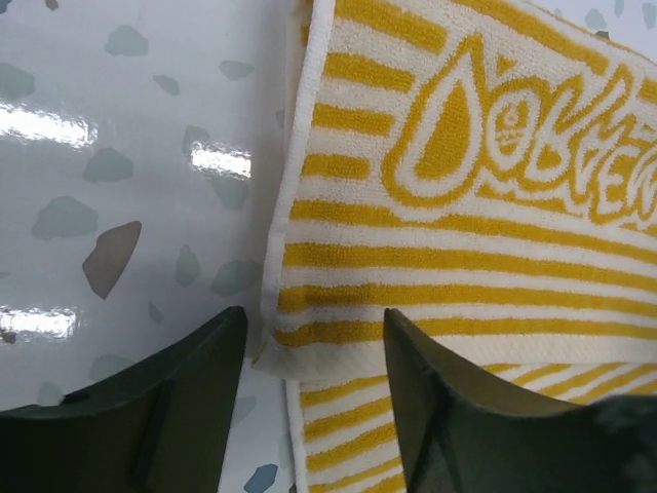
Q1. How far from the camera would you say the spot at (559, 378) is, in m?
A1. Close to 0.24 m.

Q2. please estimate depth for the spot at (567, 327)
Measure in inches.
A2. Estimated at 9 in.

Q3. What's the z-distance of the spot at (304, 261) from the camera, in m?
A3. It's 0.14 m away.

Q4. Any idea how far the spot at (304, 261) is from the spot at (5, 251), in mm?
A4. I'd say 91 mm.

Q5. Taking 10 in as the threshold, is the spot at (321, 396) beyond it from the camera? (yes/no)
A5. No.

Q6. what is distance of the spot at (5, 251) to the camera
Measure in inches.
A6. I'd estimate 5 in.

